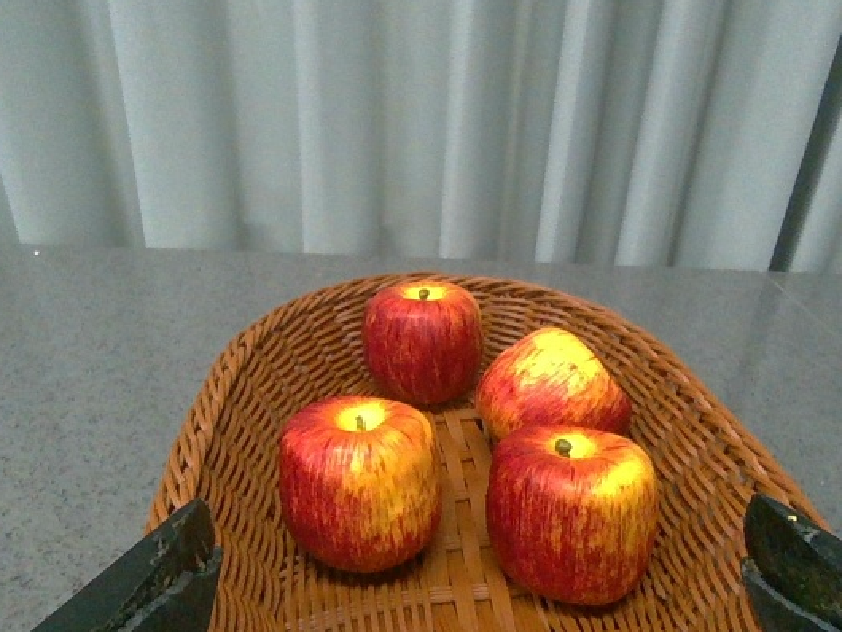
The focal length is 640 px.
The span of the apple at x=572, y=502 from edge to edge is 64 millimetres.
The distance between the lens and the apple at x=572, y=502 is 227 millimetres.
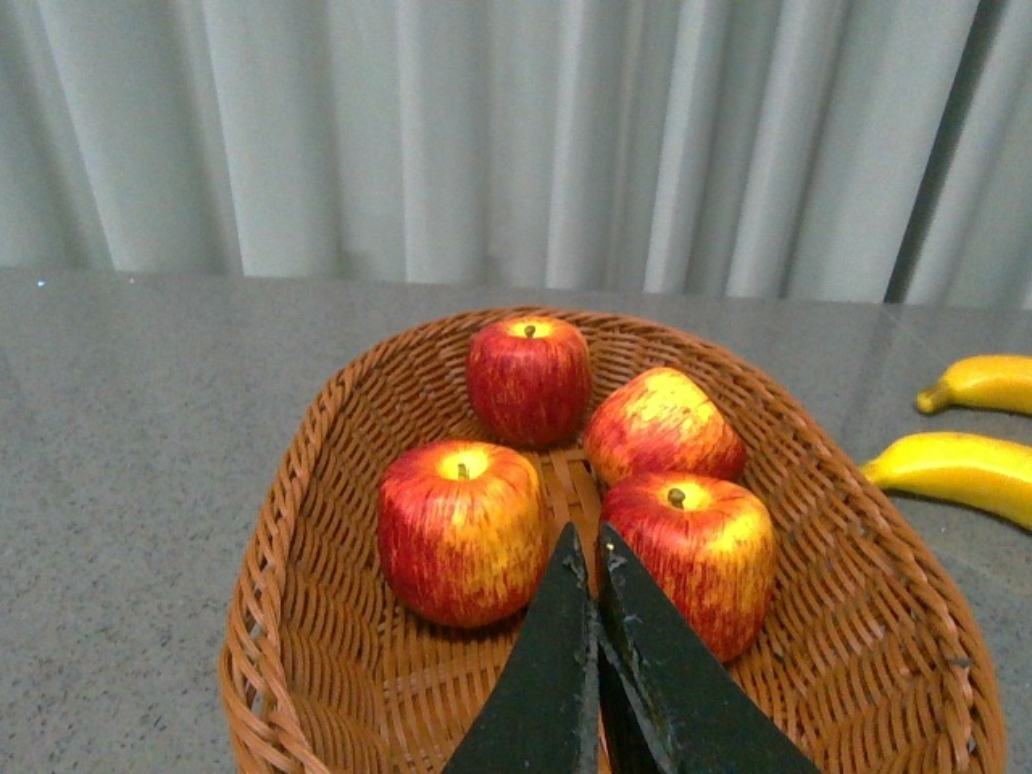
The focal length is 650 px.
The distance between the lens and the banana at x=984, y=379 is 450 millimetres.
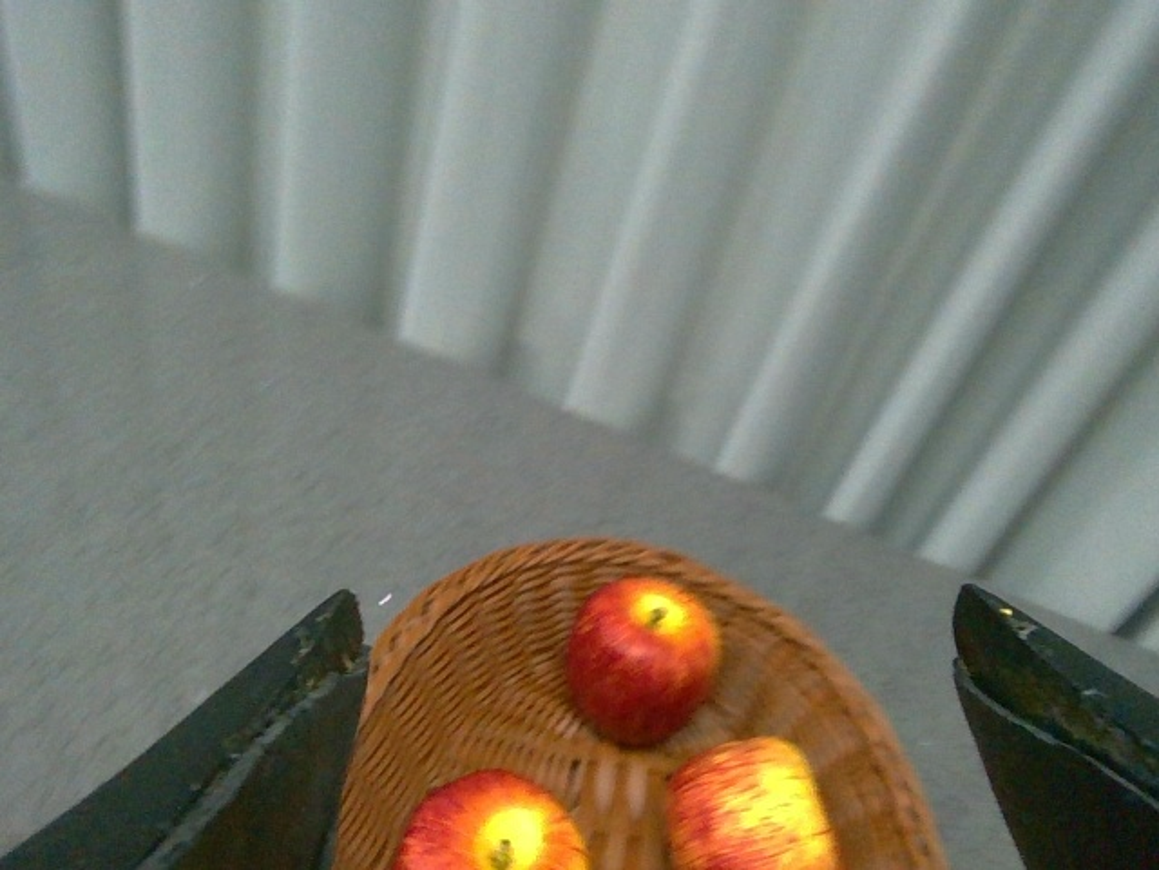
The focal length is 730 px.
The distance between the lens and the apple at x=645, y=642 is 317 millimetres.
